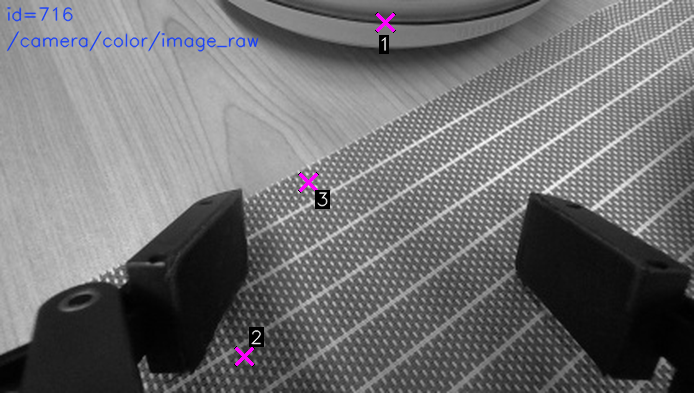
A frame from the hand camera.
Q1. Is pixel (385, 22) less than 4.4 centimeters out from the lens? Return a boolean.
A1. false

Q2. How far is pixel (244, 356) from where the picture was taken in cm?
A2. 9.0 centimeters

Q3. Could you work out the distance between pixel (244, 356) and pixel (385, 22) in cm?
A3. 10.2 centimeters

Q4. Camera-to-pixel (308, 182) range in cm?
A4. 11.5 centimeters

